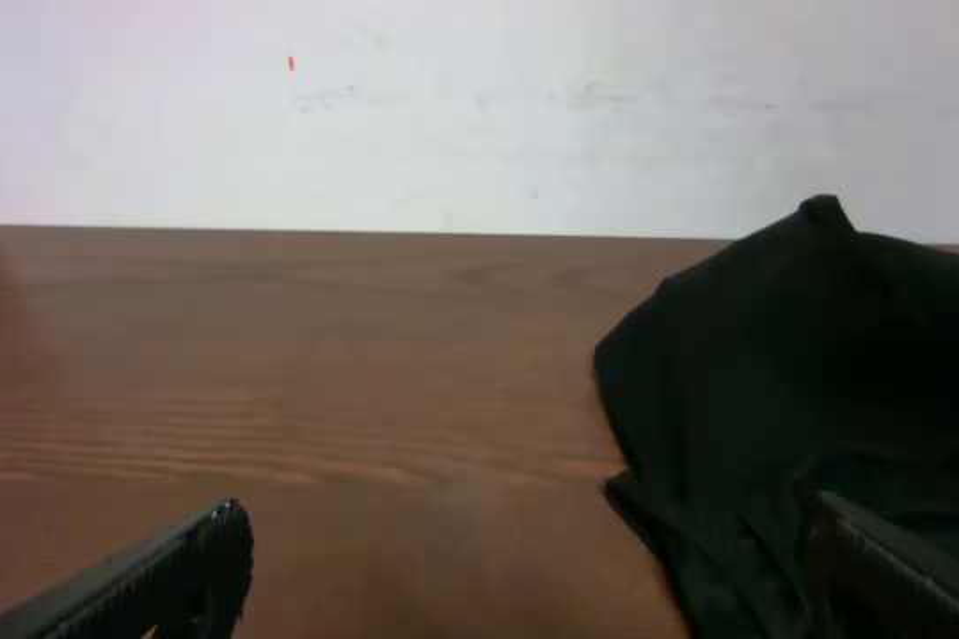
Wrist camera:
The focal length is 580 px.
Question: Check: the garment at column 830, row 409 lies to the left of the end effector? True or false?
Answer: false

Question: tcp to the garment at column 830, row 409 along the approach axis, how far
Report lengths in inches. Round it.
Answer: 9 in

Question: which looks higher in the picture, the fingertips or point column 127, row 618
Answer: the fingertips

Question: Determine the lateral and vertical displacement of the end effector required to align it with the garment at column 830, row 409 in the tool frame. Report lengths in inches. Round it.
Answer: 8 in right / 6 in down

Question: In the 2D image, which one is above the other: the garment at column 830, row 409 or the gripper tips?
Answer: the garment at column 830, row 409

